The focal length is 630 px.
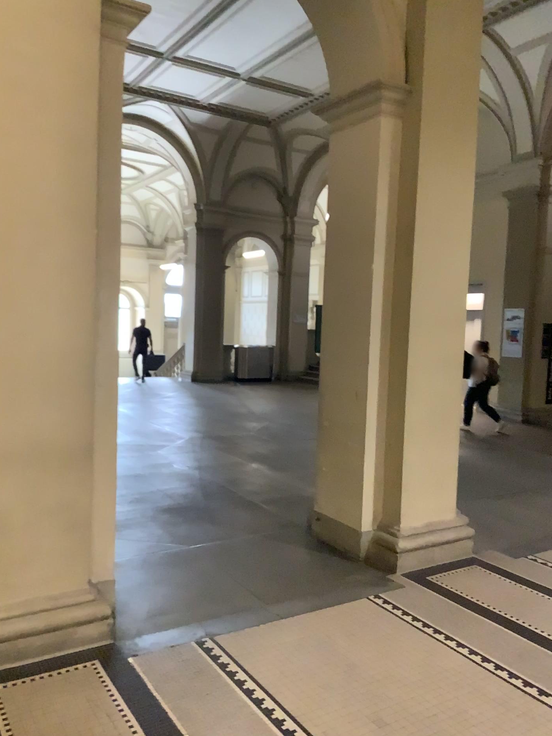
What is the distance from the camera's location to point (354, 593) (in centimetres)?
380

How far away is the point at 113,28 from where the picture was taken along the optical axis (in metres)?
3.08

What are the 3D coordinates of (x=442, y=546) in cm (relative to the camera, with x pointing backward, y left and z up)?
(-442, -117, -125)

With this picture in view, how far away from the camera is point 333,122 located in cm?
449

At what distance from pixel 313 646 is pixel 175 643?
0.68m

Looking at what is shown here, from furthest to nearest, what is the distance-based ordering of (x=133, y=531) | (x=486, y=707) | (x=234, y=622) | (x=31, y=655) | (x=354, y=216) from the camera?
(x=133, y=531)
(x=354, y=216)
(x=234, y=622)
(x=31, y=655)
(x=486, y=707)

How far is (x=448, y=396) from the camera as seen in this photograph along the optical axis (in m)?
4.39

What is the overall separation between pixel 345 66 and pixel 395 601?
139 inches

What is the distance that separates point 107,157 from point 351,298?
199 cm

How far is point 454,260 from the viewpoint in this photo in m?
4.38

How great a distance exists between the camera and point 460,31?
4.20 m

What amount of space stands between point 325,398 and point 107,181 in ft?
7.53

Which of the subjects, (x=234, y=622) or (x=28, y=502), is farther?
(x=234, y=622)

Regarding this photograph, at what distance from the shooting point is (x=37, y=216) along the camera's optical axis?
9.53ft

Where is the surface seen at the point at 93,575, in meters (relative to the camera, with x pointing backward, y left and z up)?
(-3.31, 0.96, -1.09)

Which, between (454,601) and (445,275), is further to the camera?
(445,275)

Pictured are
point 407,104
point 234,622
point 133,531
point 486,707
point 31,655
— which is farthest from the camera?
point 133,531

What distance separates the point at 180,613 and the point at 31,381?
59.6 inches

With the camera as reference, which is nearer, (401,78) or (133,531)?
(401,78)

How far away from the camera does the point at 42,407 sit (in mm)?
2984

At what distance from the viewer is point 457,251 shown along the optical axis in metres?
4.40

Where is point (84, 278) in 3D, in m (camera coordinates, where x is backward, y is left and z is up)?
(-3.13, 0.96, 0.45)

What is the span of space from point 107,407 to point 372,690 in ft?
6.20
